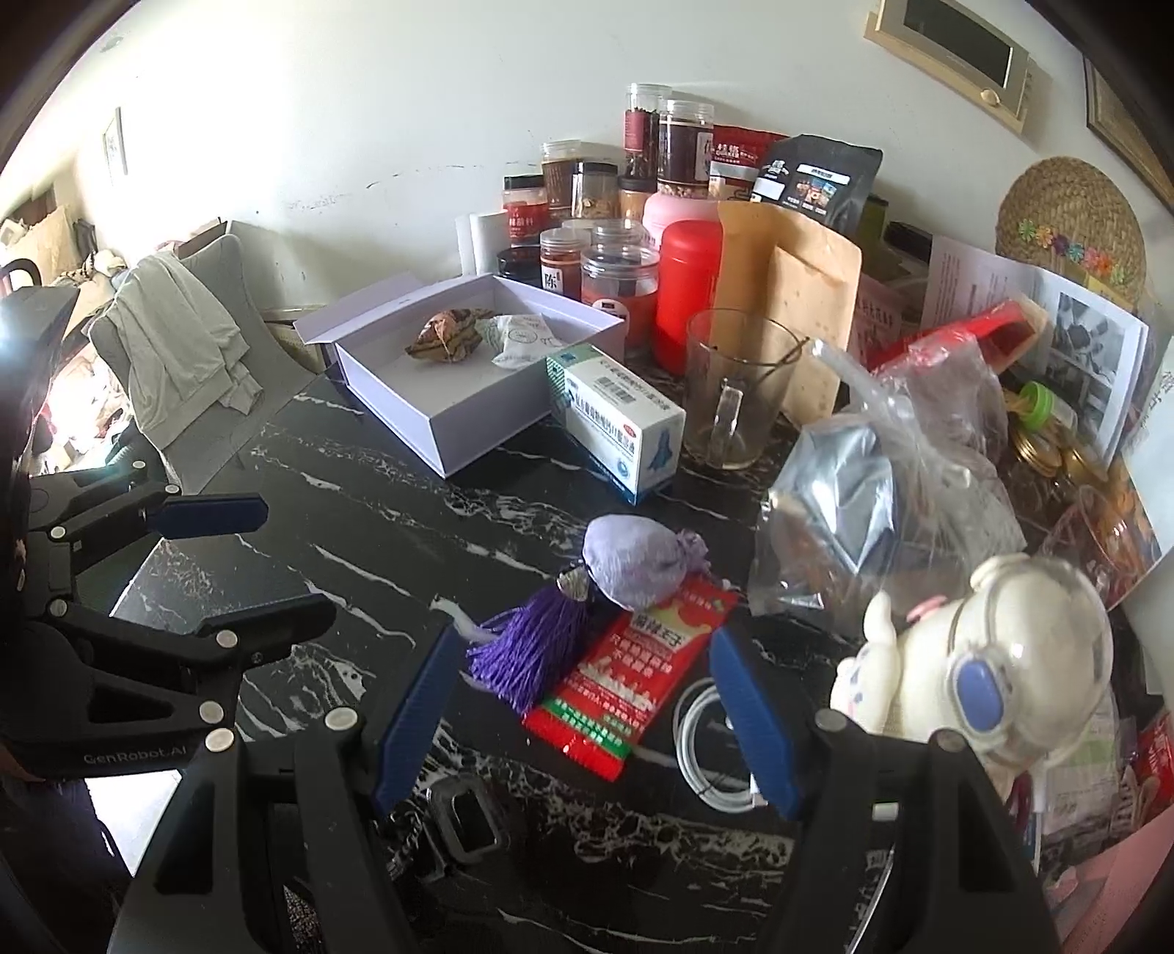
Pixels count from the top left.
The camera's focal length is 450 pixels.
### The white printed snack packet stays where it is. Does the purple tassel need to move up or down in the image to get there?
Up.

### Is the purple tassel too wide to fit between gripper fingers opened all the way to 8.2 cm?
No.

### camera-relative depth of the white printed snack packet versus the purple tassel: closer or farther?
Farther.

